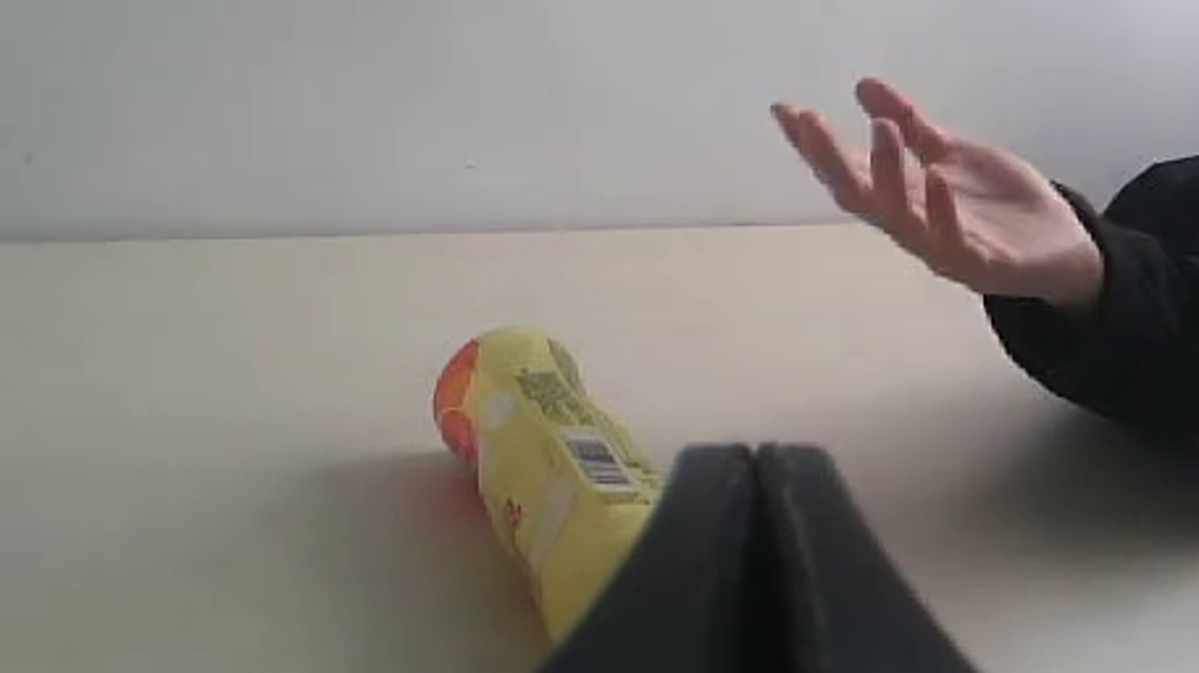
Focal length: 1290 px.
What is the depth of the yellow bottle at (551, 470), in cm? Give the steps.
True size ≈ 6.0 cm
Opposite edges: (486, 506), (625, 431)
Size in the image = sqrt((625 - 486)^2 + (506 - 431)^2) = 158 px
Depth = focal length * true size / size in the image = 1290 * 6.0 / 158 = 49.0 cm
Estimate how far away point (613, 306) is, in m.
0.77
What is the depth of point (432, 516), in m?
0.53
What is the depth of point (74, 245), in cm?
66.2
